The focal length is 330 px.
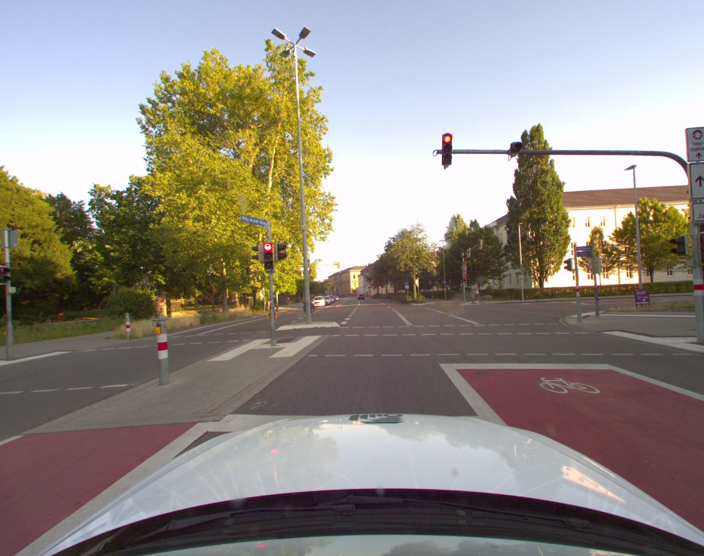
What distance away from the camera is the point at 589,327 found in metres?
12.3

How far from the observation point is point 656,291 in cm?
3380

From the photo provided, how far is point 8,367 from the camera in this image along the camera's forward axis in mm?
10417

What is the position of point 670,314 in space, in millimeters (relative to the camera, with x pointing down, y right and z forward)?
(1756, 15863, 15195)

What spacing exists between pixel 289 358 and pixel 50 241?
33.5 m

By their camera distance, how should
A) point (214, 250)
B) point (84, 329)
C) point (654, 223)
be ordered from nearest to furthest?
point (84, 329) → point (214, 250) → point (654, 223)

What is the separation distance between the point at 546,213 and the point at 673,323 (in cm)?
2864

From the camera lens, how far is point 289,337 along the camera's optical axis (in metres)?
12.2

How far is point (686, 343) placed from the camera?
832 centimetres

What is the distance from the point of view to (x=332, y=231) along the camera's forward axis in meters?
43.3

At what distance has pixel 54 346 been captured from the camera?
14.9 metres

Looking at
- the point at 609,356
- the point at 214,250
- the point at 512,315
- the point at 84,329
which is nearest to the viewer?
the point at 609,356

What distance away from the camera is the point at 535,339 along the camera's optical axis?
32.5ft

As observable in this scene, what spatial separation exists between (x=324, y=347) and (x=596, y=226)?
4487 cm

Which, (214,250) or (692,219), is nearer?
(692,219)

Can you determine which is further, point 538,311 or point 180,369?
point 538,311

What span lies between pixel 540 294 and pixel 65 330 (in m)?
41.6

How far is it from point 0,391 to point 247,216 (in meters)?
6.35

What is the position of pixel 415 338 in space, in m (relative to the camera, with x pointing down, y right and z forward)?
(1.98, 2.10, 10.54)

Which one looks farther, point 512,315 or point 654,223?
point 654,223

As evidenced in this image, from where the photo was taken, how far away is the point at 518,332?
38.4 ft

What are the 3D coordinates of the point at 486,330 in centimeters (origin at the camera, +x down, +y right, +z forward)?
(204, 529, 1241)

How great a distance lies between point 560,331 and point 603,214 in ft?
166
